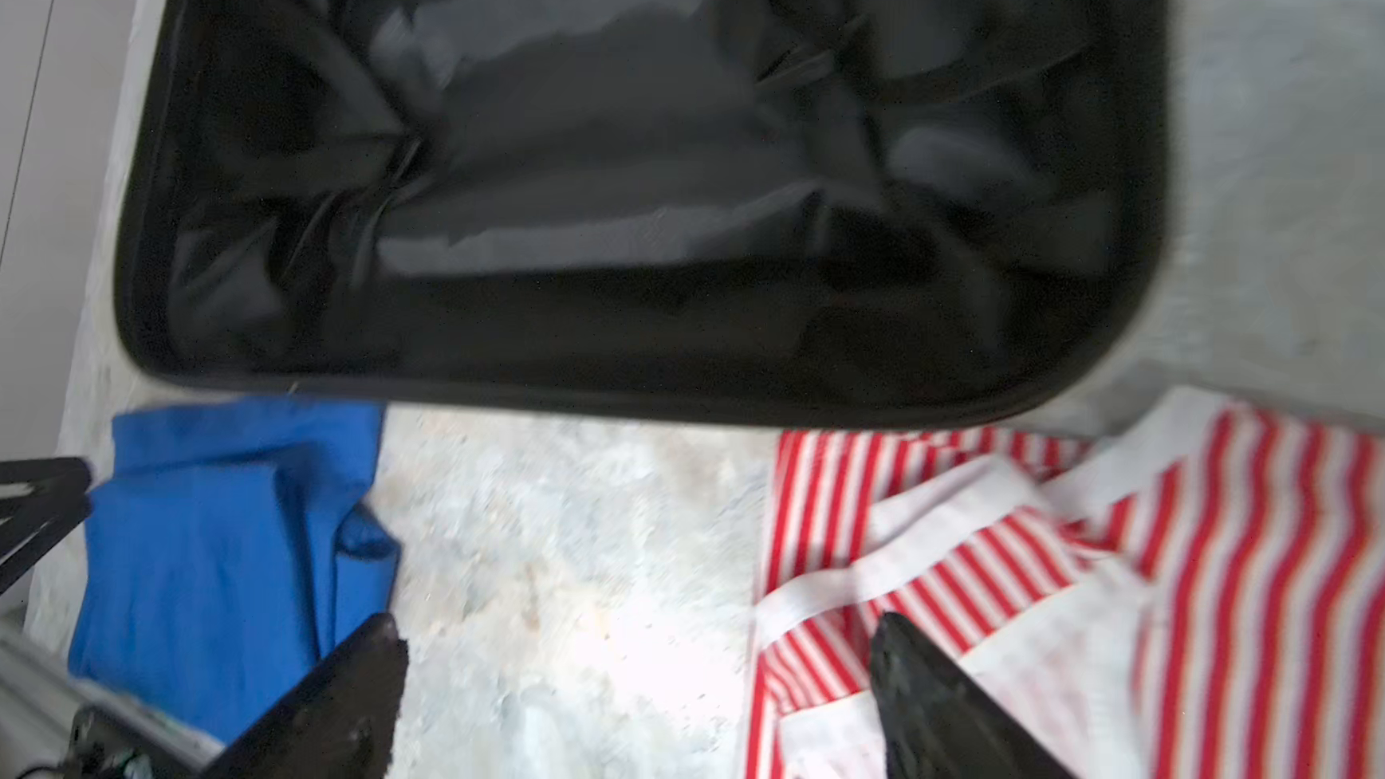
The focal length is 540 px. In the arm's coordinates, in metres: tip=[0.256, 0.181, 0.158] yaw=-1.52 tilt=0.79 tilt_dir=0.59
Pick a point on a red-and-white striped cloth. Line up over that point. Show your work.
Red-and-white striped cloth: pixel (1255, 508)
Where the gripper would land: (782, 527)
Offset right in the image ≈ 0.143 m
Offset up in the image ≈ 0.014 m
Image right, in the arm's axes = (cos(yaw), sin(yaw)) = (cos(-1.52), sin(-1.52)) = (0.051, -0.999)
Image up, in the arm's axes = (-sin(yaw), cos(yaw)) = (0.999, 0.051)
Move = offset right * image right + offset up * image up = 0.143 * (0.051, -0.999) + 0.014 * (0.999, 0.051) = (0.021, -0.142) m
Target = tip + move = (0.256, 0.181) + (0.021, -0.142) = (0.277, 0.039) m
Length of the move = sqrt(0.021^2 + (-0.142)^2) = 0.144 m
Lined up to begin with (within 0.02 m)? 0.144 >= 0.02, so no
